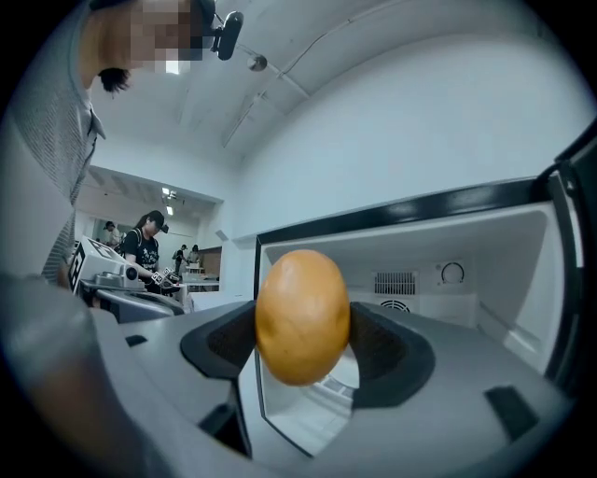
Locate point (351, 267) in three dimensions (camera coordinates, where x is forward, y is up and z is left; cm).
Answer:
(35.0, -8.8, -13.1)

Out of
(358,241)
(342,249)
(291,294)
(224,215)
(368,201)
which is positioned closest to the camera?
(291,294)

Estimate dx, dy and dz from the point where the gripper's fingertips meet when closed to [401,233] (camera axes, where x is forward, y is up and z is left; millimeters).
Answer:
(6, 53, -99)

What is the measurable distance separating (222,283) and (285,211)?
1.684 metres

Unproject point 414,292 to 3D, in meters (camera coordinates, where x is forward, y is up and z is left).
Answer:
(0.234, -0.123, -0.238)

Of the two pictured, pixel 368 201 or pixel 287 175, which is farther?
pixel 287 175

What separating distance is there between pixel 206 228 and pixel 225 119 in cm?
304.8

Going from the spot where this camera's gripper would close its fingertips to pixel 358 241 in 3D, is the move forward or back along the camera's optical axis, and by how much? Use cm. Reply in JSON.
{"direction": "forward", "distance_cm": 3.9}

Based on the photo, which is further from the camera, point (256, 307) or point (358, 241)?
point (358, 241)

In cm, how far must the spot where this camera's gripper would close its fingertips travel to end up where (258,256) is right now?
17.5

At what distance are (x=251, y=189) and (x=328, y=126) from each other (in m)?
1.412

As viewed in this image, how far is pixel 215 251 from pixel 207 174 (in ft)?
6.657

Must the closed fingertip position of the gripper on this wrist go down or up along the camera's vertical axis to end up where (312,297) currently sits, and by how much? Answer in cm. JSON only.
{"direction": "up", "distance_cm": 1.9}

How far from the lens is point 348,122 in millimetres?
964

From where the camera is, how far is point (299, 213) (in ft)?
4.004

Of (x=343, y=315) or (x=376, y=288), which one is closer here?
(x=343, y=315)

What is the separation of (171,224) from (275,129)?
5090mm

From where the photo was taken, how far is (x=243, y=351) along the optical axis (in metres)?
0.065

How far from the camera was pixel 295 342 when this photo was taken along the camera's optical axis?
0.063 metres

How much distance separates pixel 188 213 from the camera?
4554 millimetres

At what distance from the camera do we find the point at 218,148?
2384 millimetres

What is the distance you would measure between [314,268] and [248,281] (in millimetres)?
1917

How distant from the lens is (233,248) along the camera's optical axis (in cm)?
218.2

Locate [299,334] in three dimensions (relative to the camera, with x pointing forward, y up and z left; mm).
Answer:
(64, -52, 1)

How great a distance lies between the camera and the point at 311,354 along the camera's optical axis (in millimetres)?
63

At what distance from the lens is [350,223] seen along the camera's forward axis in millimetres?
147

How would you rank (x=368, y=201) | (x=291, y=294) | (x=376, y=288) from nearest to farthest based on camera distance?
(x=291, y=294) → (x=376, y=288) → (x=368, y=201)
